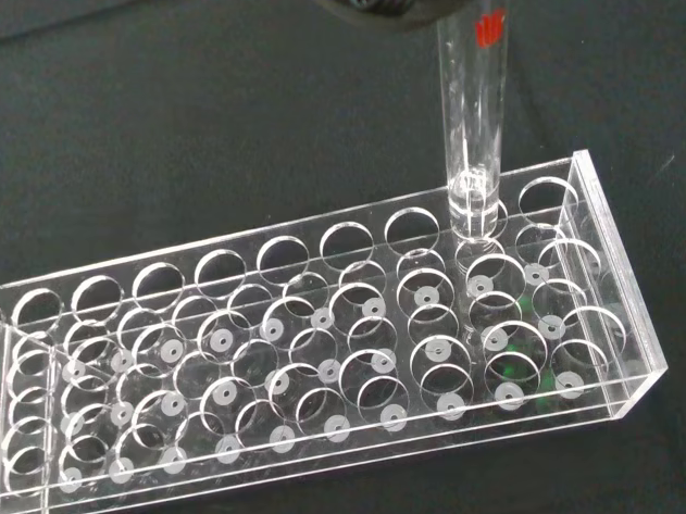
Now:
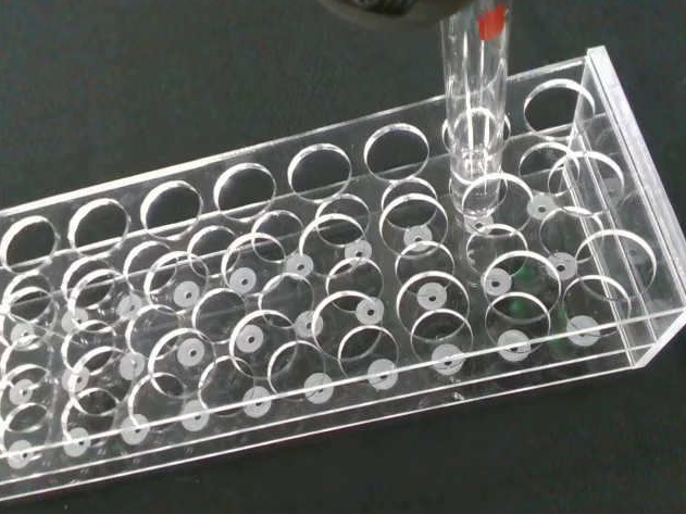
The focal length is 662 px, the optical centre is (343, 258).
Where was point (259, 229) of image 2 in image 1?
[290, 289]
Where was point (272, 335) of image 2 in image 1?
[297, 380]
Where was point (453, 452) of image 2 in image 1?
[455, 490]
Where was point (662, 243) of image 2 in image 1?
[631, 319]
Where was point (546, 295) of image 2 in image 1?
[537, 354]
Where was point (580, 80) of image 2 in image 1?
[566, 177]
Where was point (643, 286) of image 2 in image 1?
[618, 351]
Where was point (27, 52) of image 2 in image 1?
[81, 117]
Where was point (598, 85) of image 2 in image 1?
[581, 181]
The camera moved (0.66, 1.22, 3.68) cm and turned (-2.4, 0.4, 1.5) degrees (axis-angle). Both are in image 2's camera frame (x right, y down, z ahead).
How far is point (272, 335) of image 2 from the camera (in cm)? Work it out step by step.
Same point in image 1: (297, 380)
Lens distortion: small
Without the rotation = (297, 380) rotated by (2.4, -0.4, -1.5) degrees = (296, 353)
Shift in x = 296 − 272 = 24 px
Pixels from centre = 296 − 343 = -47 px
Depth = (focal length × move right − pixels from centre × move ahead) / shift = (662 × 0.66 − (-47) × 3.68) / 24 = (436.92 − (-172.96)) / 24 = 609.88 / 24 = 25.4 cm
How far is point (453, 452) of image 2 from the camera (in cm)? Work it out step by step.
Same point in image 1: (455, 490)
Lens distortion: small
Without the rotation = (455, 490) rotated by (2.4, -0.4, -1.5) degrees = (454, 456)
Shift in y = 456 − 452 = 4 px, too small to triangulate
Estimated depth ≈ 22.7 cm
